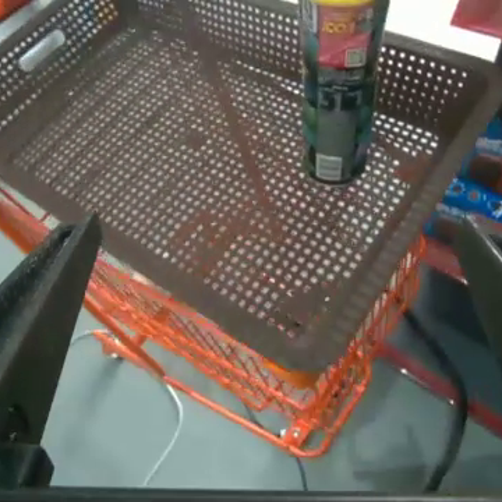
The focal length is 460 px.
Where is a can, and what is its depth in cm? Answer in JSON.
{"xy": [339, 84], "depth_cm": 37.2}
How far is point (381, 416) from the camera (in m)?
1.150
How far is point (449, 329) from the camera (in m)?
1.146
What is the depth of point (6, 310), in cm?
9.1
